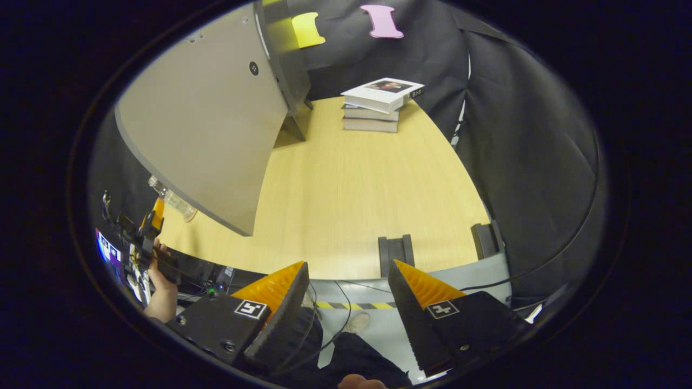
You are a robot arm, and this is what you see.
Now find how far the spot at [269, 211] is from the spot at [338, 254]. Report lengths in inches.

Around 7.2 inches, point to point.

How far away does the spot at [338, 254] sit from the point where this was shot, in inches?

Looks like 10.6 inches.

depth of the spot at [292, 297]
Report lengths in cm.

That's 9.2 centimetres.

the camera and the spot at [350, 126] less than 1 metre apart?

Yes

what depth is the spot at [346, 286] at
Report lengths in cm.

Depth: 89.1 centimetres.

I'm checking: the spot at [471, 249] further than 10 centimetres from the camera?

Yes

